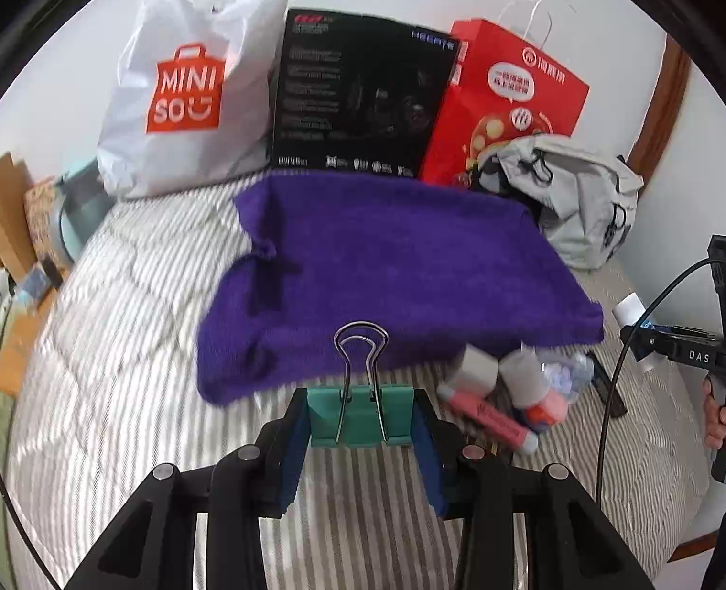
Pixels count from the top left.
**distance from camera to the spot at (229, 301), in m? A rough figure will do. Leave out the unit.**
0.17

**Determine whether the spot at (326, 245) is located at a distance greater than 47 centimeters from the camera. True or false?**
False.

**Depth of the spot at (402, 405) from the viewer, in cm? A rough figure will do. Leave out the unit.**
11

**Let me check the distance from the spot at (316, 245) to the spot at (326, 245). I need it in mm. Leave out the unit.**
9

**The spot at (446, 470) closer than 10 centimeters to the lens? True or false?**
True.

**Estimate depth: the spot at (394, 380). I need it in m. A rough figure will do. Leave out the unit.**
0.20

